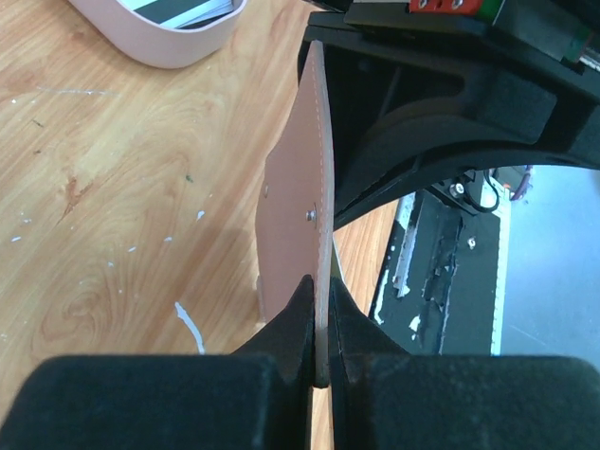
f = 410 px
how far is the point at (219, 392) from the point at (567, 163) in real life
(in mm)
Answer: around 99 millimeters
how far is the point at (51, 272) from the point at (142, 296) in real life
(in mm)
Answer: around 46 millimeters
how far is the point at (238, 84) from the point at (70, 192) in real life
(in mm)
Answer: around 146 millimeters
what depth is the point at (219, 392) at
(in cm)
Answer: around 3.3 centimeters
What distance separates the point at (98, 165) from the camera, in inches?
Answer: around 9.8 inches
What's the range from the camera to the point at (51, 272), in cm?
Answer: around 21.8 centimeters
